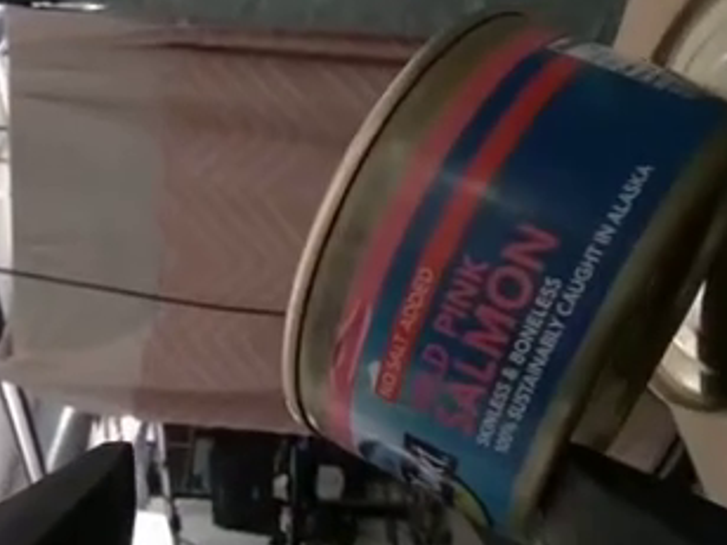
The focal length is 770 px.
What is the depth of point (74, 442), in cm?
484.3
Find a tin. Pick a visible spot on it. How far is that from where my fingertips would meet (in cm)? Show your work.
Where the fingertips would meet: at (350, 466), depth ≈ 10.9 cm
Tin: at (544, 180), depth ≈ 10.0 cm
Forward = object depth − fingertip depth = 10.0 − 10.9 = -0.9 cm
Right of the fingertips ≈ 2.4 cm
Down from the fingertips ≈ -3.9 cm
Straight-line distance = √(forward² + right² + down²) = √((-0.9)² + 2.4² + (-3.9)²) = 4.7 cm
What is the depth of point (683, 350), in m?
0.16
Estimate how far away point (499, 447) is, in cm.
10.6
